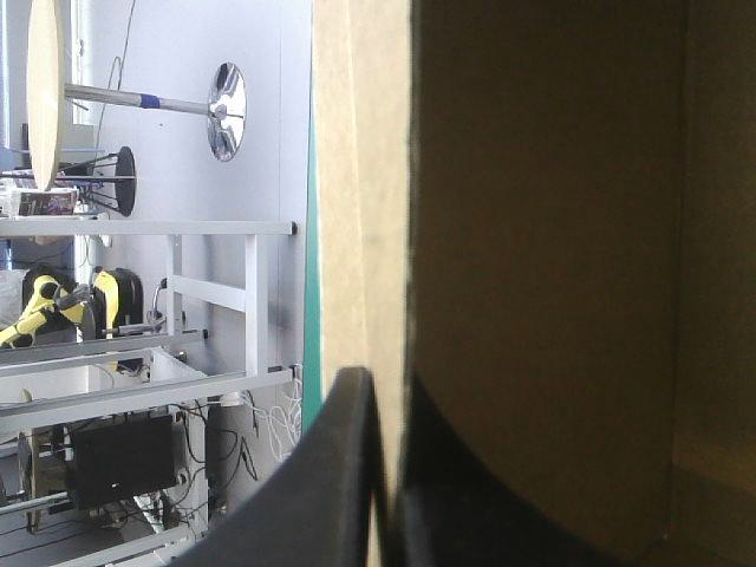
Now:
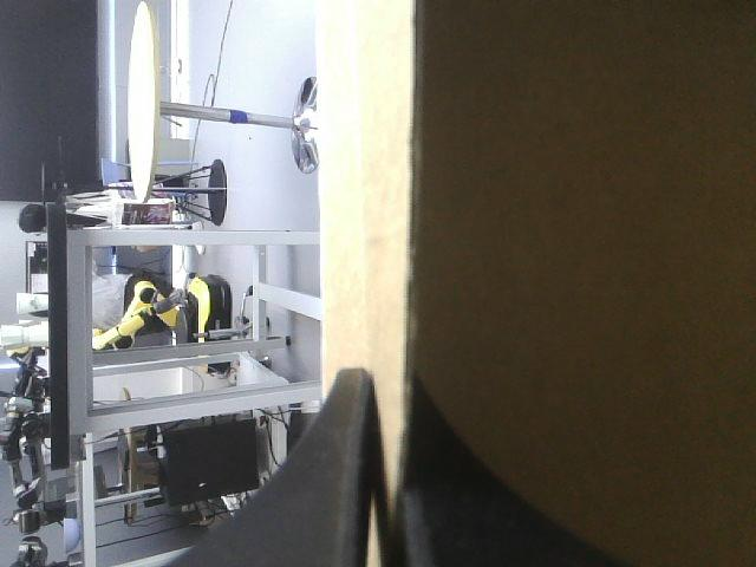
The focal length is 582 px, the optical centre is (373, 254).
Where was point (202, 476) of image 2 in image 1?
[114, 477]
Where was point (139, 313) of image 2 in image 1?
[40, 310]
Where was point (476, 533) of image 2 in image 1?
on the gripper
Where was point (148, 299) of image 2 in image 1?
[49, 295]
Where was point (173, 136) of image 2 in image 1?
[75, 121]
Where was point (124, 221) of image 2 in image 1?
[22, 212]
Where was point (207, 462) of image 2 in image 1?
[119, 462]
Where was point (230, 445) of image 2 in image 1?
[144, 444]
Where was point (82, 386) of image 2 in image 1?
out of view
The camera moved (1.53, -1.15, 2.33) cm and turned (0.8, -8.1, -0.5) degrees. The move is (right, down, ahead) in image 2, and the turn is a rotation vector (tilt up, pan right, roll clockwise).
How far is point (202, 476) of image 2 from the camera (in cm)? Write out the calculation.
In image 1: (114, 477)
Lens distortion: small
Without the rotation = (114, 477) rotated by (-0.8, 8.1, 0.5) degrees = (204, 473)
Shift in y = 473 - 476 = -3 px, too small to triangulate
Estimated depth ~ 350.9 cm
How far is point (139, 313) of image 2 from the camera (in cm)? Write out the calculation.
In image 1: (40, 310)
Lens distortion: small
Without the rotation = (40, 310) rotated by (-0.8, 8.1, 0.5) degrees = (141, 312)
Shift in x = 141 - 139 = 2 px, too small to triangulate
Estimated depth ~ 477.3 cm
